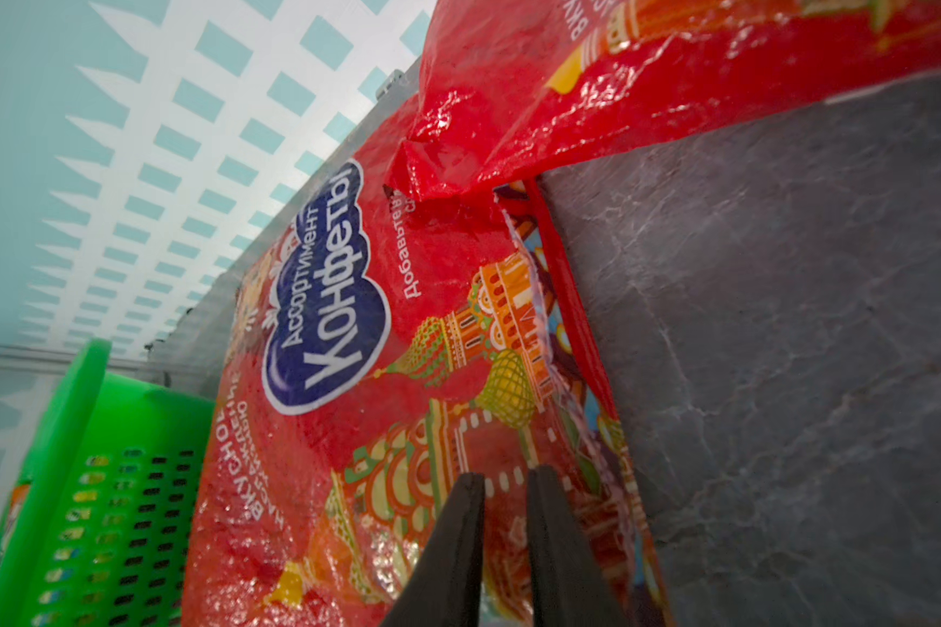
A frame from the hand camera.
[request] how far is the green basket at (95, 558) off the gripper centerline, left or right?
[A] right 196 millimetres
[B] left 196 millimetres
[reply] [B] left 196 millimetres
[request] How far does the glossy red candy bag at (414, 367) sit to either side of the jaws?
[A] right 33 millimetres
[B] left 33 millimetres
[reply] [B] left 33 millimetres
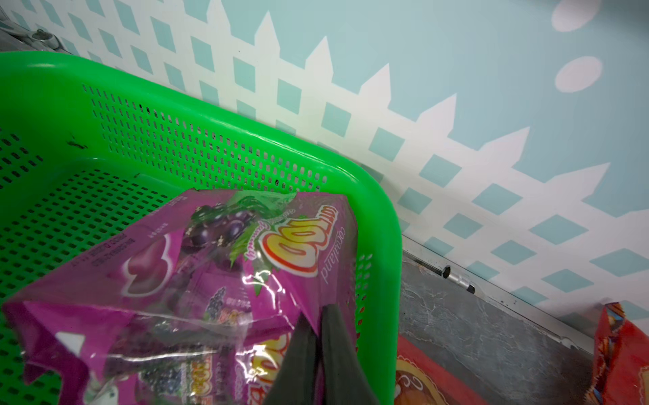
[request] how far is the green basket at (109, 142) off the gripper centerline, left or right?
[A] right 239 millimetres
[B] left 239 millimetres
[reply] [B] left 239 millimetres
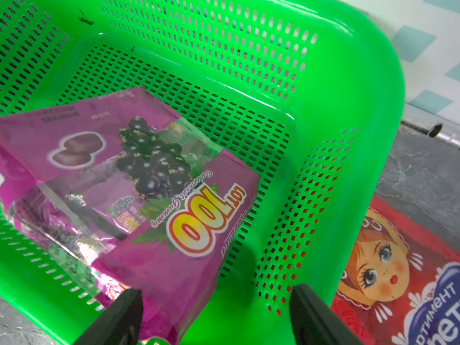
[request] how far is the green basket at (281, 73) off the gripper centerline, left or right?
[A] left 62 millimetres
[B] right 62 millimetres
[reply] [B] right 62 millimetres
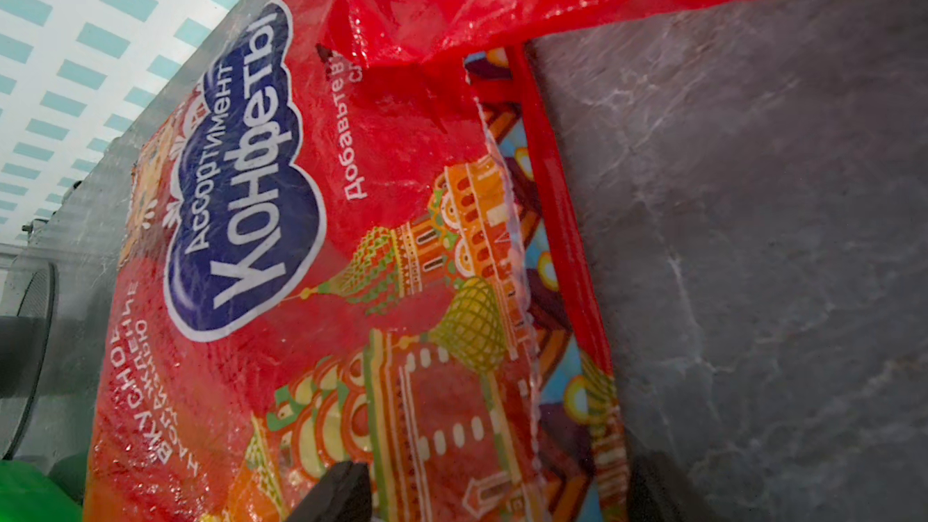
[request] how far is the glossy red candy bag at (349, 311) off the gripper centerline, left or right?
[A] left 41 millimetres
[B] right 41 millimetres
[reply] [A] left 41 millimetres
